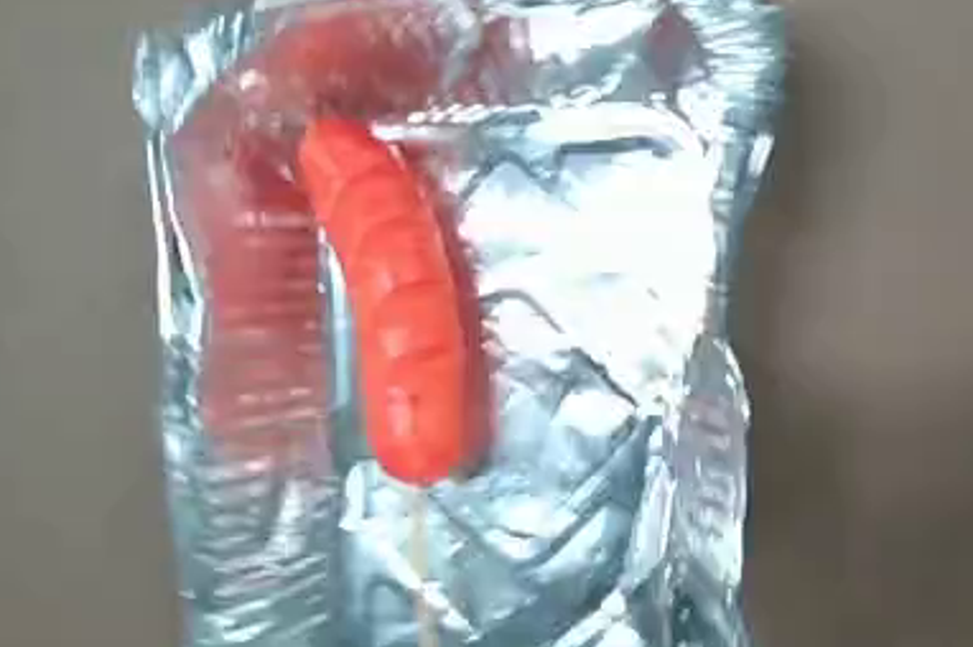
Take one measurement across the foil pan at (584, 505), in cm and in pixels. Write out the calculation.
Physical size ≈ 14.4 cm
Edge pixels: (167, 477), (746, 433)
Size in the image = √((746 - 167)² + (477 - 433)²) = 581 px
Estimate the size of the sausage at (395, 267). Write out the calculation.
Physical size ≈ 9.7 cm
Edge pixels: (359, 124), (448, 474)
Size in the image = √((448 - 359)² + (474 - 124)²) = 361 px
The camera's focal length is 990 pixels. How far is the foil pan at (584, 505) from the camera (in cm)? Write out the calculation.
Distance from the camera = focal length × physical size / size in the image = 990 × 14.4 / 581 = 24.5 cm
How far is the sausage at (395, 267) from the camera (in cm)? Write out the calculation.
Distance from the camera = focal length × physical size / size in the image = 990 × 9.7 / 361 = 26.6 cm
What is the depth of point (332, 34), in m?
0.25
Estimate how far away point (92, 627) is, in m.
0.30
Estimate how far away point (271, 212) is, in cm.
25.9
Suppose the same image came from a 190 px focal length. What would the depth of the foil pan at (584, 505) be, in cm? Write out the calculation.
Distance from the camera = focal length × physical size / size in the image = 190 × 14.4 / 581 = 4.7 cm
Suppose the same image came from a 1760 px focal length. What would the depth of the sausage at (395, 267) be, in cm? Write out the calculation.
Distance from the camera = focal length × physical size / size in the image = 1760 × 9.7 / 361 = 47.3 cm
